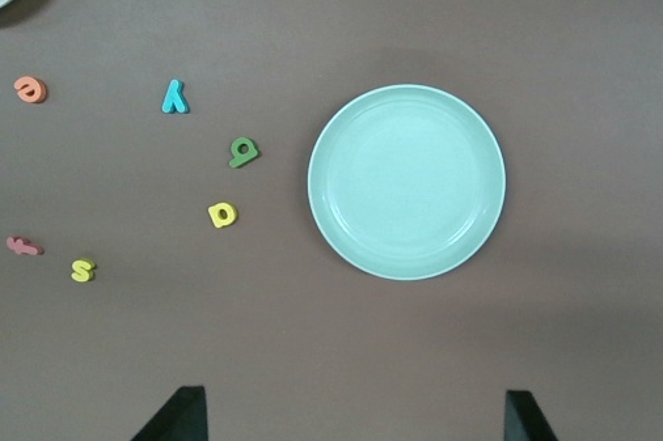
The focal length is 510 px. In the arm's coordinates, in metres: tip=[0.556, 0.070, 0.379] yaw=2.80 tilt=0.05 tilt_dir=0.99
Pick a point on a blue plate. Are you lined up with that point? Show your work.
Blue plate: at (406, 168)
Spot straight below the gripper: (384, 214)
Error right in the image ≈ 0.024 m
Error up in the image ≈ 0.049 m
Image right, in the arm's axes = (cos(yaw), sin(yaw)) = (cos(2.80), sin(2.80)) = (-0.942, 0.335)
Image up, in the arm's axes = (-sin(yaw), cos(yaw)) = (-0.335, -0.942)
Move = error right · image right + error up · image up = 0.024 · (-0.942, 0.335) + 0.049 · (-0.335, -0.942) = (-0.039, -0.038) m
Target = tip + move = (0.556, 0.070) + (-0.039, -0.038) = (0.517, 0.032) m
Distance to move = √((-0.039)² + (-0.038)²) = 0.054 m
Lined up (within 0.02 m)? 0.054 ≥ 0.02, so no
